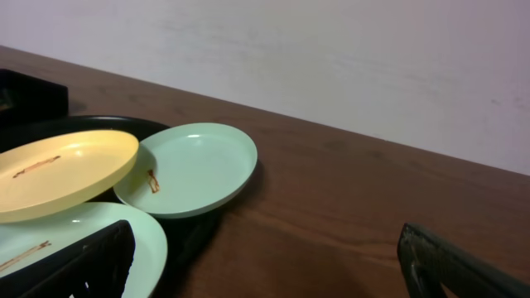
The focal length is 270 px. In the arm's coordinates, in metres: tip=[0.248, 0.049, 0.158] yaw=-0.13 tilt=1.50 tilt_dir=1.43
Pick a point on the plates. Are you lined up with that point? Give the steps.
Plates: at (195, 166)
Going straight down, the gripper lands: below the image
Error right in the image ≈ -0.082 m
Error up in the image ≈ 0.252 m
Image right, in the arm's axes = (cos(yaw), sin(yaw)) = (cos(-0.13), sin(-0.13)) = (0.992, -0.130)
Image up, in the arm's axes = (-sin(yaw), cos(yaw)) = (0.130, 0.992)
Move = error right × image right + error up × image up = -0.082 × (0.992, -0.130) + 0.252 × (0.130, 0.992) = (-0.049, 0.261) m
New position = tip + move = (0.248, 0.049) + (-0.049, 0.261) = (0.199, 0.310) m
Length of the move = √((-0.049)² + 0.261²) = 0.266 m
Lined up (within 0.02 m)? 0.266 ≥ 0.02, so no
